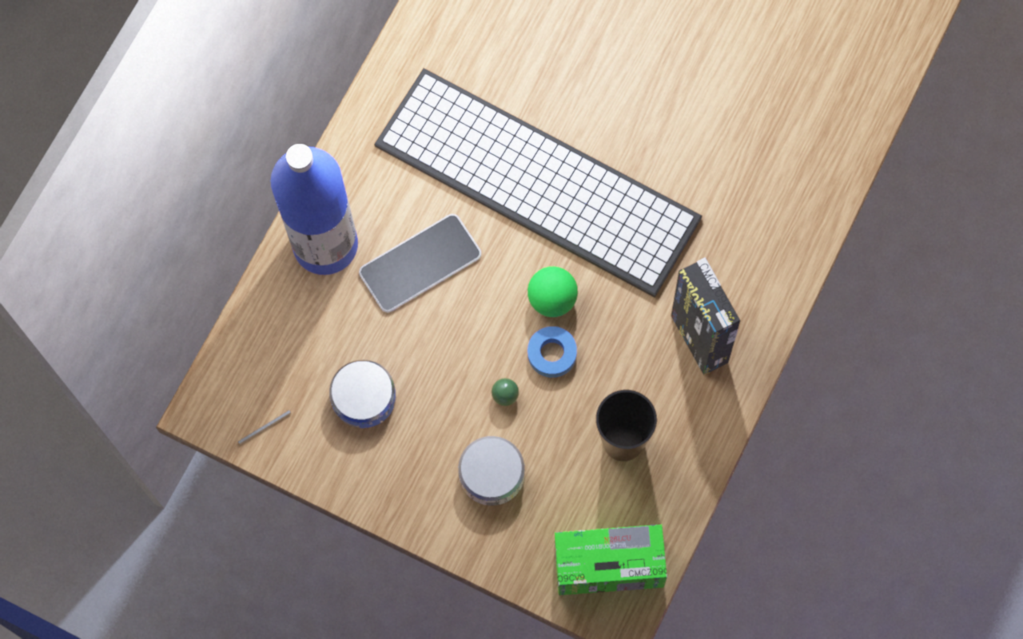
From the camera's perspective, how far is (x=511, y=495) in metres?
2.685

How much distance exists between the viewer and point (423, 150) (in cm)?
284.3

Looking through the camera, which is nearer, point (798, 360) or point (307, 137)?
point (307, 137)

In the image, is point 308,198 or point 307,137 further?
point 307,137

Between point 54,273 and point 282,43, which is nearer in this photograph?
point 54,273

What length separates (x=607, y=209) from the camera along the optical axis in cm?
281.0

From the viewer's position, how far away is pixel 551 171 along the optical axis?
2832 mm

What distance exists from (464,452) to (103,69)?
0.675m

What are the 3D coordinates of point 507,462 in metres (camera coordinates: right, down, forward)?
(-0.005, 0.183, 2.688)

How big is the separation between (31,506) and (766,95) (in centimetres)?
138.6

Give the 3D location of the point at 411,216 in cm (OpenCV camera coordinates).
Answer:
(-13.3, -13.8, 283.0)

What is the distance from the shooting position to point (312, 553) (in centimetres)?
338.1

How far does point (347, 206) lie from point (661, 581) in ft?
2.020

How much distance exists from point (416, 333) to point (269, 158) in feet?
1.548

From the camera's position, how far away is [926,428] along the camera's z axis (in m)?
3.426

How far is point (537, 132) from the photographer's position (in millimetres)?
2849

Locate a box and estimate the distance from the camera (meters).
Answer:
[704, 316], 2.587 meters

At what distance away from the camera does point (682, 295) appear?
2.649 meters
